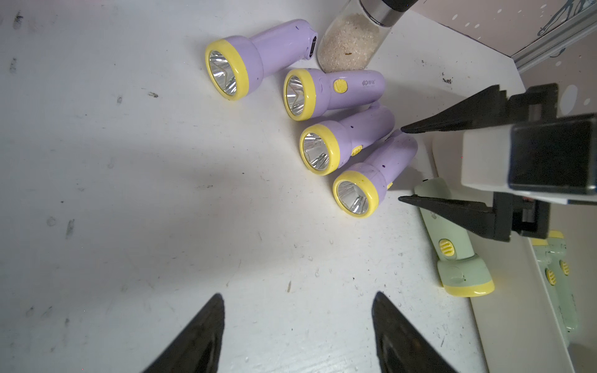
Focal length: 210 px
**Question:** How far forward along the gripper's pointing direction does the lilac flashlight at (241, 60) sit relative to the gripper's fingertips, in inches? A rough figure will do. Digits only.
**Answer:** 5

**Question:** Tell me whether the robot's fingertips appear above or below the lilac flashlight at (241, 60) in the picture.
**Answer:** below

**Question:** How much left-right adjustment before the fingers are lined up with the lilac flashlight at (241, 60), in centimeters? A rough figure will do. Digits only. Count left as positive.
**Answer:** 4

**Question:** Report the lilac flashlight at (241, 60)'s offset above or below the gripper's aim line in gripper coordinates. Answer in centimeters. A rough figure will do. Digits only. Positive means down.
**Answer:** -9

